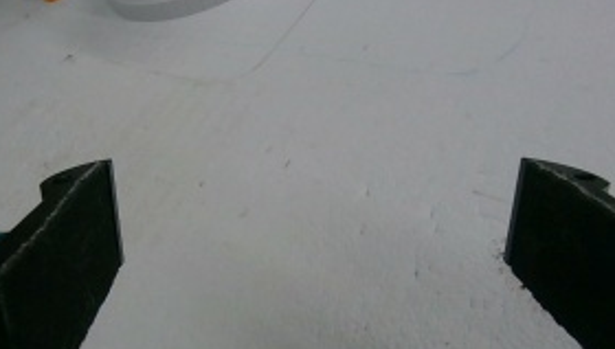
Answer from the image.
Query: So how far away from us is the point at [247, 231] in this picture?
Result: 21.0 cm
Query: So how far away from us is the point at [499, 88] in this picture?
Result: 23.0 cm
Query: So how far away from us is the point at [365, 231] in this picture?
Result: 19.7 cm
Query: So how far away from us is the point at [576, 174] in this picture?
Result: 9.0 cm
